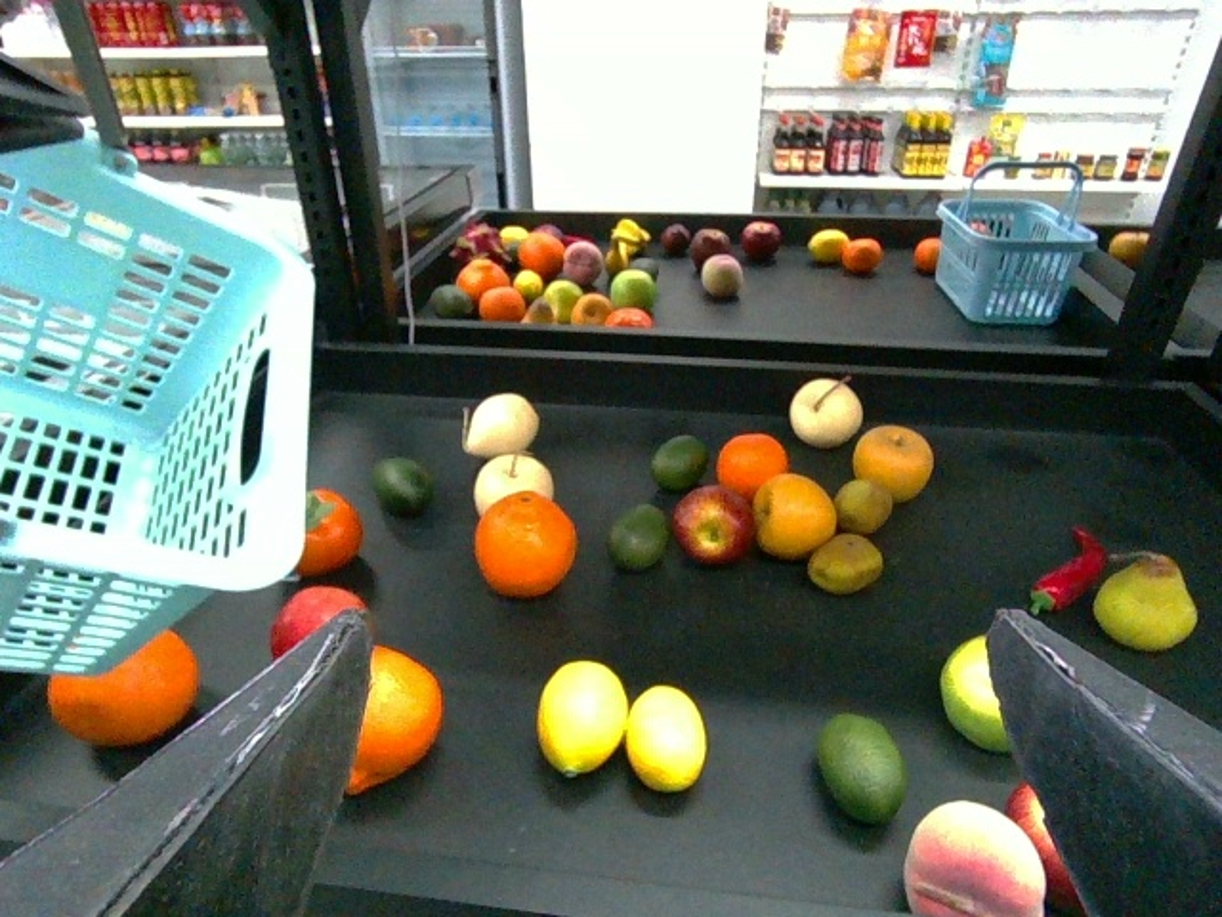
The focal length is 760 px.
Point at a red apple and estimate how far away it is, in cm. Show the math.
Pixel: (711, 522)
Edges: (673, 525), (753, 525)
Size in pixels = 753 - 673 = 80 px
Actual size: about 7.8 cm
Depth = focal length * actual size / size in pixels = 760 * 7.8 / 80 = 74.1 cm
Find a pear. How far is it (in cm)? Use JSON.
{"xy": [1146, 598], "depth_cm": 62.4}
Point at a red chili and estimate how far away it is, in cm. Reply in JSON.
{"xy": [1068, 570], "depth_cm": 70.5}
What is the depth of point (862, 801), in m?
0.507
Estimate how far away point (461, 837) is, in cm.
51.9
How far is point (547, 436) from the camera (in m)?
0.989
